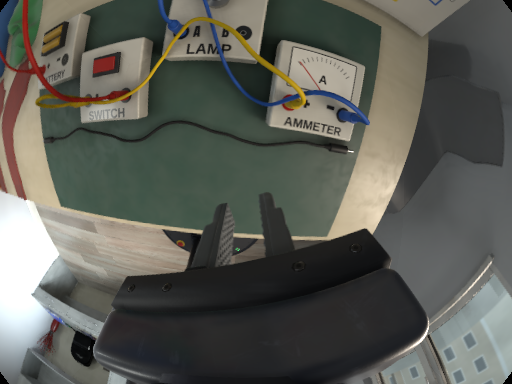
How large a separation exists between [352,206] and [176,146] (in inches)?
11.52

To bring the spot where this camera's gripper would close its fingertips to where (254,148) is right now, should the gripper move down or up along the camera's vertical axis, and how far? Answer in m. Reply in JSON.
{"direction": "up", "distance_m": 0.068}

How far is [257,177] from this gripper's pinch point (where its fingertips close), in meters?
0.10

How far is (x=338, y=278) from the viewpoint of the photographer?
0.05 m

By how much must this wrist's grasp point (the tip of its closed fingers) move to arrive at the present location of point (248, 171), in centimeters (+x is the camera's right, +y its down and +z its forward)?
(-0.2, -4.1, 9.2)

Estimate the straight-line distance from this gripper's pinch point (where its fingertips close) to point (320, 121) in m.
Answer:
0.13

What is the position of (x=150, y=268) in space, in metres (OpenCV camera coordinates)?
(-0.982, 0.712, 1.467)

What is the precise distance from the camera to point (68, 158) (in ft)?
0.68

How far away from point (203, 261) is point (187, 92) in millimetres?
193

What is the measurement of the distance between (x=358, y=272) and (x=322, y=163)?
0.719 ft

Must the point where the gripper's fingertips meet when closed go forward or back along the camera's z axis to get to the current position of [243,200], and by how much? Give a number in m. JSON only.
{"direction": "forward", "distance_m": 0.114}

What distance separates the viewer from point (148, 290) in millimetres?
61

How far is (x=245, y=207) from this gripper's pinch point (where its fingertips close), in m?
0.12

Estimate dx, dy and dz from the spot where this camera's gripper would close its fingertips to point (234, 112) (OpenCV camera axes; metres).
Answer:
(-0.018, -0.108, 0.054)

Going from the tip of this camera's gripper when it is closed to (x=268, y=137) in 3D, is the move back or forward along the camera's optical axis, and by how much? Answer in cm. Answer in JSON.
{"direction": "forward", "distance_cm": 7.2}

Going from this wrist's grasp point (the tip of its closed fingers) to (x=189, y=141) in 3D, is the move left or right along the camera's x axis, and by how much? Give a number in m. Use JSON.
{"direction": "left", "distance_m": 0.076}

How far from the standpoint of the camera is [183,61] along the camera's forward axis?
173mm

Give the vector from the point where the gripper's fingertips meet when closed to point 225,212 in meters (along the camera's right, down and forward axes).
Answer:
(-0.014, 0.001, -0.018)

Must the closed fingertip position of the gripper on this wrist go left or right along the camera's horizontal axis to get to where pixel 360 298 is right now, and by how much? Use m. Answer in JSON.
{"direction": "right", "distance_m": 0.036}

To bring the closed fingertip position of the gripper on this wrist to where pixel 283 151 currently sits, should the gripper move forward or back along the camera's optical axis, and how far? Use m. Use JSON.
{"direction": "forward", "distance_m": 0.082}
